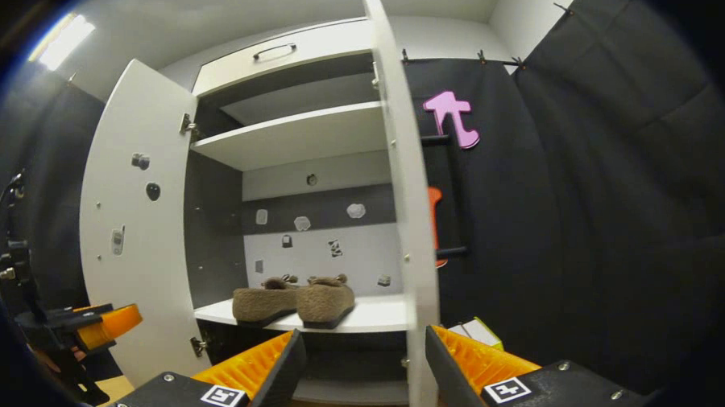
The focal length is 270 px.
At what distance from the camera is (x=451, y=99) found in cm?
81.0

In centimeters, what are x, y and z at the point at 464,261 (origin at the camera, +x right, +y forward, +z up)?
(30.5, 70.5, -19.6)

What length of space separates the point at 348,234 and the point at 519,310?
617mm

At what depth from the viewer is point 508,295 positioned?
2.154ft

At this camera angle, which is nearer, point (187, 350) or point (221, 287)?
point (187, 350)

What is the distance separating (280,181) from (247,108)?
10.63 inches

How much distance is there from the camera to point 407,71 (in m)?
0.86

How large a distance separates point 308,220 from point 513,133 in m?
0.76

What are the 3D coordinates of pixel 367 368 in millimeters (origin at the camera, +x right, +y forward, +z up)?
(15, 504, -457)

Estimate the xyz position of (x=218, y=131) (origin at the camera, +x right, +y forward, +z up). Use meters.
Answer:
(-0.393, 0.600, 0.228)

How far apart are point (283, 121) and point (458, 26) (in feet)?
5.66

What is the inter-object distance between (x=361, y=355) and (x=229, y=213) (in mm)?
577

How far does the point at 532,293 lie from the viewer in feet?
2.10

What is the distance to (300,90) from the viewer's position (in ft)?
1.92

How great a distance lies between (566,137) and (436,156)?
18.89 inches

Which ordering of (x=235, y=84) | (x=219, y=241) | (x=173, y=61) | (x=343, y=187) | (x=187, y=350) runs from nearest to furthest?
1. (x=187, y=350)
2. (x=235, y=84)
3. (x=219, y=241)
4. (x=343, y=187)
5. (x=173, y=61)

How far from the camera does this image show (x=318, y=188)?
733 mm

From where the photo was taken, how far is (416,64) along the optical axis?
864mm

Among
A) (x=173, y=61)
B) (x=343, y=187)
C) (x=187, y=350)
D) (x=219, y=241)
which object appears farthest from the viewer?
(x=173, y=61)

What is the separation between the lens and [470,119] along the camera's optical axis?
79.3 centimetres

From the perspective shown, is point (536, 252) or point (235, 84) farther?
point (536, 252)

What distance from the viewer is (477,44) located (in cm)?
125.8

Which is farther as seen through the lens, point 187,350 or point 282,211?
point 282,211
